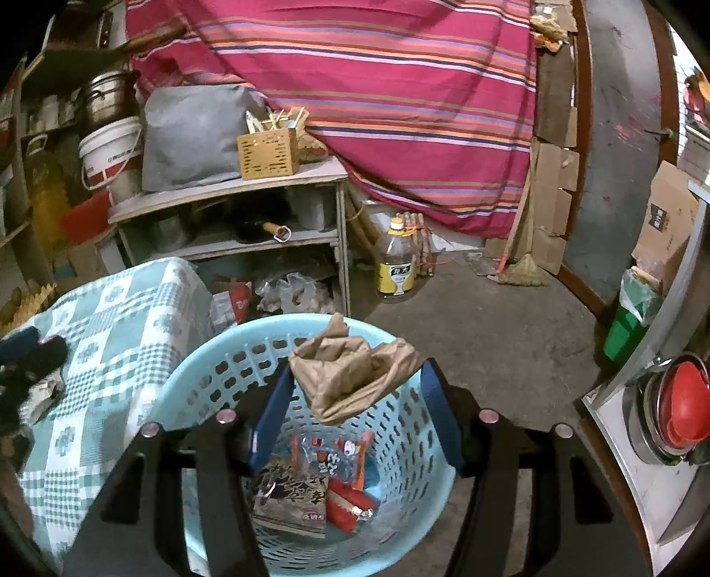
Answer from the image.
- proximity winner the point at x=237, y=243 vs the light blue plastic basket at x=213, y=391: the light blue plastic basket at x=213, y=391
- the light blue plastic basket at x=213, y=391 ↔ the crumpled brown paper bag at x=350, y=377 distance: 21.1 cm
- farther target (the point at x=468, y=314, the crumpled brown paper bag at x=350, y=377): the point at x=468, y=314
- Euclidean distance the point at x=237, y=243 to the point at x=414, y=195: 74.4 cm
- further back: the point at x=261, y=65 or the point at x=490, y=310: the point at x=490, y=310
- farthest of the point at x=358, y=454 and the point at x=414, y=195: the point at x=414, y=195
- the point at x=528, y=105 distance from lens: 89.9 cm
